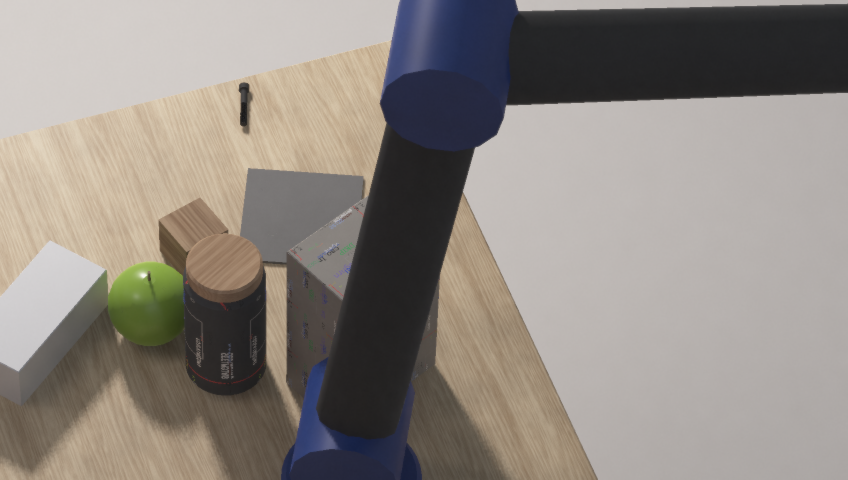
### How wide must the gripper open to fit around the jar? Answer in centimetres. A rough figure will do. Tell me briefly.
Just about 6 centimeters.

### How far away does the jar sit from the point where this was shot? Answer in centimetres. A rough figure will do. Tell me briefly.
Maybe 312 centimeters.

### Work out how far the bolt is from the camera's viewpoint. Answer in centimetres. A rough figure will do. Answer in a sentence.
I'd say 340 centimeters.

